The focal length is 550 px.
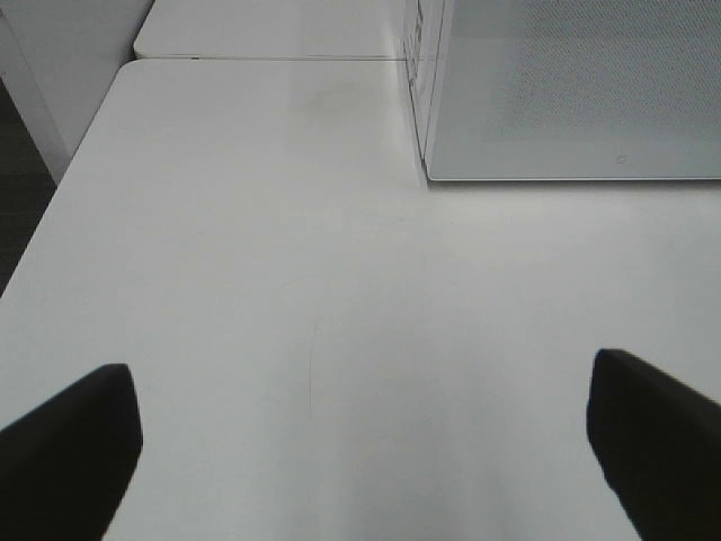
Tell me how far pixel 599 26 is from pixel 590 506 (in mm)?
336

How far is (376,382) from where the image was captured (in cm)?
40.3

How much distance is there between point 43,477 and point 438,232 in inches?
17.24

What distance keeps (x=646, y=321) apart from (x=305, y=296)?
27.1cm

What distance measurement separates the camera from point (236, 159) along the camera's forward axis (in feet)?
1.870

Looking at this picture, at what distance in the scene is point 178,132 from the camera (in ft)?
1.964

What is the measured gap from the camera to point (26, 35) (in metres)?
0.481

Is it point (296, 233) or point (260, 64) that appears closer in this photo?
point (296, 233)

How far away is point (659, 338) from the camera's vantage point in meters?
0.433

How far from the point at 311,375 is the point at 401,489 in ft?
0.329

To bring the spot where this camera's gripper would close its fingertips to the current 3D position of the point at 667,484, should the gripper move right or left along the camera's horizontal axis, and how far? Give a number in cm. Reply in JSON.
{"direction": "right", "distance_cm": 5.2}

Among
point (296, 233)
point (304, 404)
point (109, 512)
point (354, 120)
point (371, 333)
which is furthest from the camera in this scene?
point (354, 120)

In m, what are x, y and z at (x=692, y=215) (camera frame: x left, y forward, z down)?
(-0.311, 0.523, -0.028)

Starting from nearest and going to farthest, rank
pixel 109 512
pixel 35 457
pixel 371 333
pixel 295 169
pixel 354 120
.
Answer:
pixel 35 457 → pixel 109 512 → pixel 371 333 → pixel 295 169 → pixel 354 120

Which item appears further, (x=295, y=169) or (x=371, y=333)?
(x=295, y=169)

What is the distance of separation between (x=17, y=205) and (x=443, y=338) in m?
1.574

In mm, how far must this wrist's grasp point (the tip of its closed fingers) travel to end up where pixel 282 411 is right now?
284

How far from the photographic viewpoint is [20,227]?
1.536 metres

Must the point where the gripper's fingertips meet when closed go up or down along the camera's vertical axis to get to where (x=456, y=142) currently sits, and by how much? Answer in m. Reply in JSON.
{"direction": "up", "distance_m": 0.124}

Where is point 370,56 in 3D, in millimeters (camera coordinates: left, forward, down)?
(-15, 708, -240)

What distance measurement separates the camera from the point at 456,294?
45.8cm

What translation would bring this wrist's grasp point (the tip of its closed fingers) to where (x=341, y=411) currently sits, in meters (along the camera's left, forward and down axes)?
(0.011, 0.267, 0.084)

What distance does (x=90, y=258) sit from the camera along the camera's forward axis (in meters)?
0.479

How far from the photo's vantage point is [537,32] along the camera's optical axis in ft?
1.380

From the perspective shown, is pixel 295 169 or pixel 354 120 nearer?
pixel 295 169

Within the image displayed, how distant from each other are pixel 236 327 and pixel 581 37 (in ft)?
1.135

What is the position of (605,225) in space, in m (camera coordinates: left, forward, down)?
(-0.226, 0.513, -0.018)
